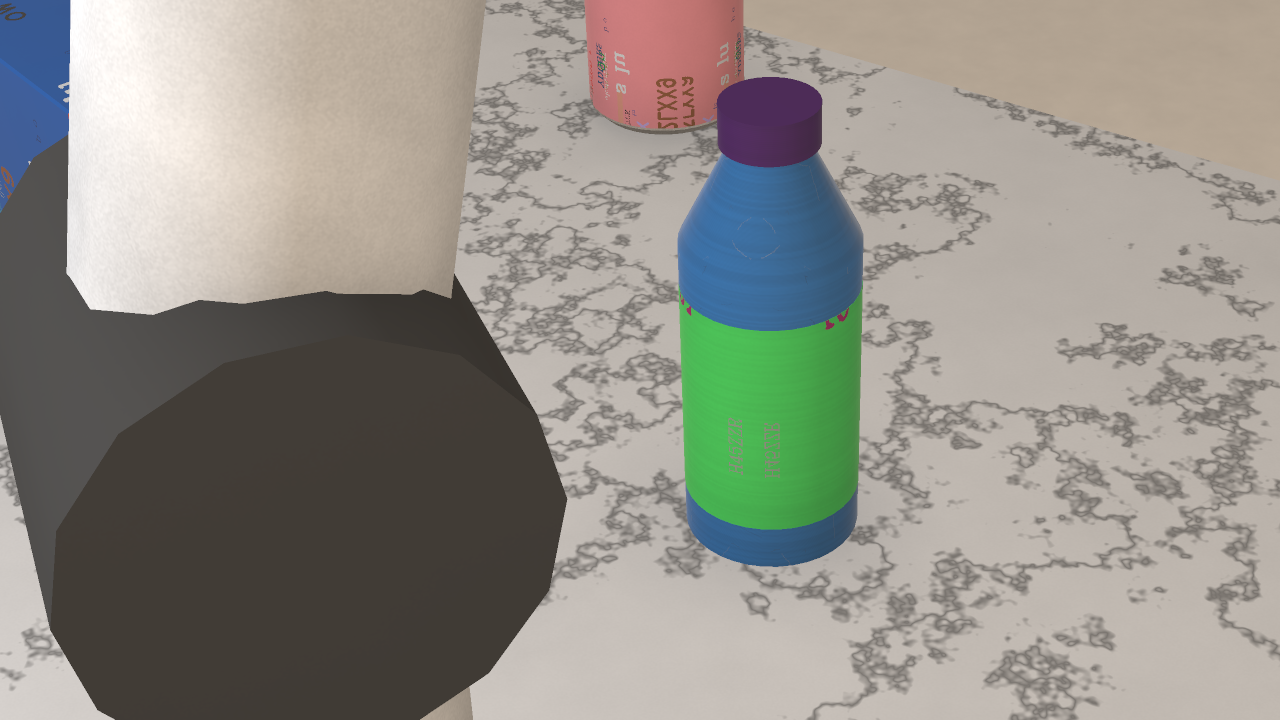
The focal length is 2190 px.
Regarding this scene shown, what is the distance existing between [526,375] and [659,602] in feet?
0.434

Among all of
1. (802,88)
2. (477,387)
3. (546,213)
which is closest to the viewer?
(477,387)

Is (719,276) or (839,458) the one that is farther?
(839,458)

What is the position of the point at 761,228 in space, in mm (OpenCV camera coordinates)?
(35, -37, 623)

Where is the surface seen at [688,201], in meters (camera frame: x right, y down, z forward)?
(0.019, -0.063, 0.871)

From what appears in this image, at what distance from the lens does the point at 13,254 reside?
1.467 feet

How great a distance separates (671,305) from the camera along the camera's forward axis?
80.9 centimetres

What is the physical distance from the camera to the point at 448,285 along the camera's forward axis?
422 mm

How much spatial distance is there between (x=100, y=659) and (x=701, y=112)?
547 mm

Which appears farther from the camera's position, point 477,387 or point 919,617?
point 919,617

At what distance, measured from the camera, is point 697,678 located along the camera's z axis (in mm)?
644

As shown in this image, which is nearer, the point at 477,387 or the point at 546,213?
the point at 477,387

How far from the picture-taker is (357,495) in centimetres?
40.1

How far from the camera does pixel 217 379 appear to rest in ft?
1.238

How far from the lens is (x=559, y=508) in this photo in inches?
16.55

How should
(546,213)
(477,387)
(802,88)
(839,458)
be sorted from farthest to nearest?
(546,213)
(839,458)
(802,88)
(477,387)

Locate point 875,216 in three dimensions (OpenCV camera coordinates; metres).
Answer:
(0.092, -0.056, 0.856)

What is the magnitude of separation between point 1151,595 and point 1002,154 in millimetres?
274

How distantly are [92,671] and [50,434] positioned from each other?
4.4cm

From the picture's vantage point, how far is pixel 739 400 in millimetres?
650

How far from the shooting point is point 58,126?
24.90 inches

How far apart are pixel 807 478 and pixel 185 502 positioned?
30.8 cm

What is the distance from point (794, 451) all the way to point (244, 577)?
0.931 feet
